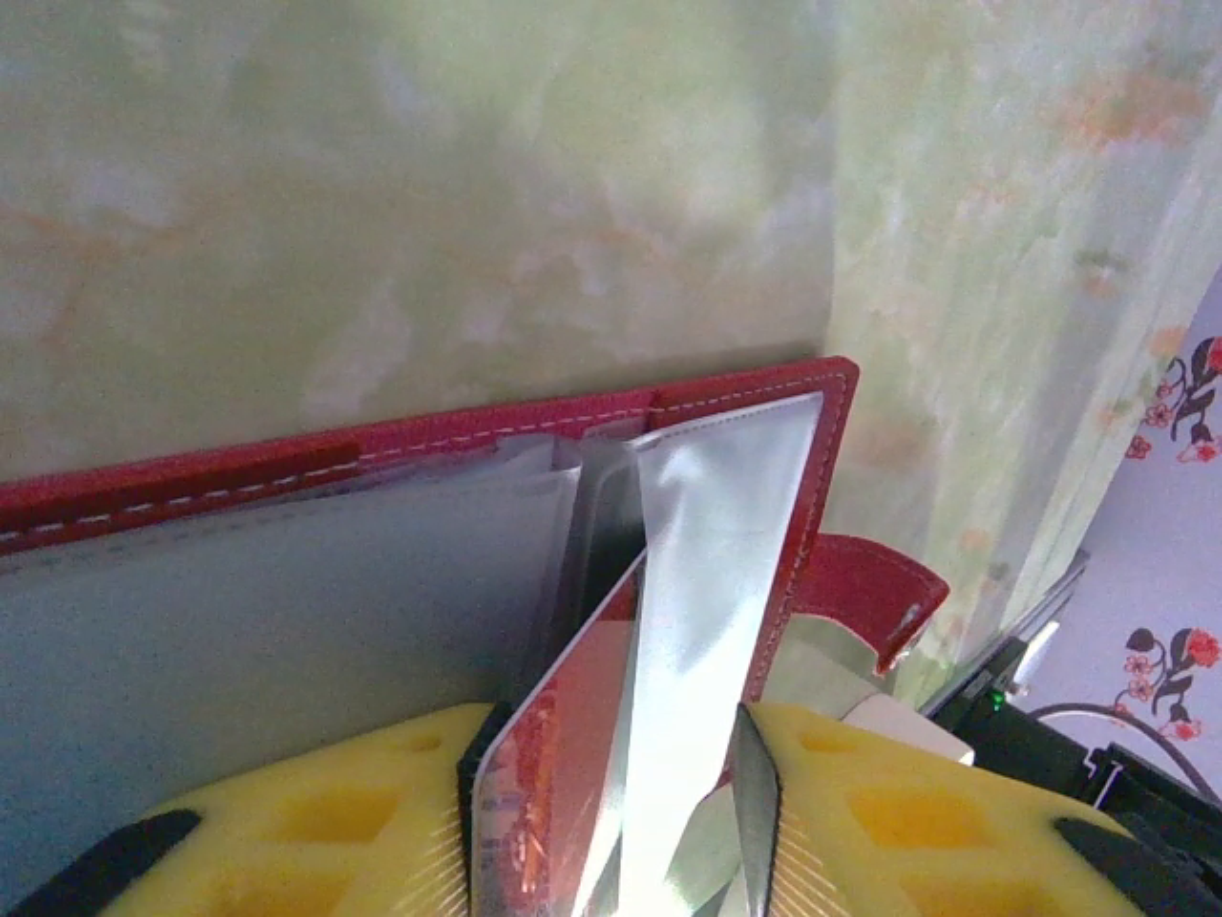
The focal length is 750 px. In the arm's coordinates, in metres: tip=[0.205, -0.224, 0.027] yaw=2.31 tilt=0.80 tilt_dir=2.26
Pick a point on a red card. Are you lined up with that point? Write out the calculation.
Red card: pixel (566, 742)
Where the gripper would land if lowered vertically: (599, 676)
Error right in the picture ≈ -0.008 m
Error up in the picture ≈ -0.003 m
Picture right, in the arm's axes = (cos(yaw), sin(yaw)) = (cos(2.31), sin(2.31)) = (-0.674, 0.739)
Picture up, in the arm's axes = (-sin(yaw), cos(yaw)) = (-0.739, -0.674)
Move = error right × picture right + error up × picture up = -0.008 × (-0.674, 0.739) + (-0.003) × (-0.739, -0.674) = (0.008, -0.004) m
New position = tip + move = (0.205, -0.224) + (0.008, -0.004) = (0.213, -0.228) m
Length of the move = √(0.008² + (-0.004)²) = 0.009 m
Lined up (within 0.02 m)? 0.009 < 0.02, so yes
